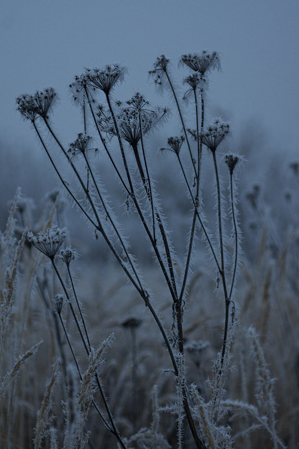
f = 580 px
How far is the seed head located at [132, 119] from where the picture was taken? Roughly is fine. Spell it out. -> eighty-seven centimetres
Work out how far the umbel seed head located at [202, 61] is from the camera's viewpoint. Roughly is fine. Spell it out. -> ninety-two centimetres
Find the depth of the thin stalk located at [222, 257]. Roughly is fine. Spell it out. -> ninety-one centimetres
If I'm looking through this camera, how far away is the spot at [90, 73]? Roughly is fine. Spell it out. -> eighty-seven centimetres
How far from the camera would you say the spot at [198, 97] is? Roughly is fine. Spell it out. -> ninety-four centimetres
